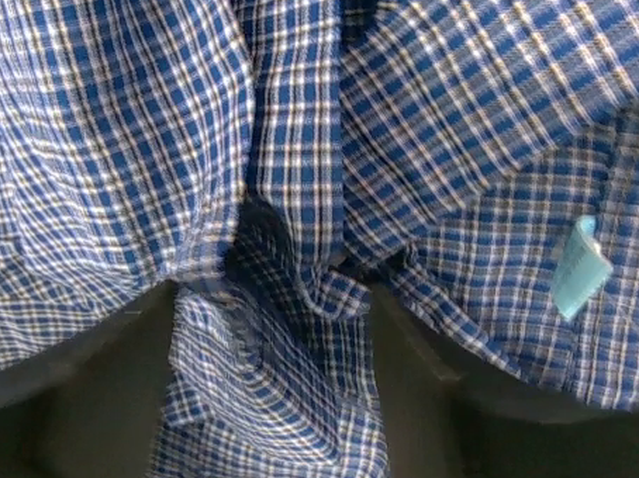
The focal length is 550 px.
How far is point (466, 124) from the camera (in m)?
0.134
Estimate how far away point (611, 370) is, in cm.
16.8
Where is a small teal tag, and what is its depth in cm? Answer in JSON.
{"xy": [581, 269], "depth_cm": 14.3}
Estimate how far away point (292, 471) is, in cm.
22.7
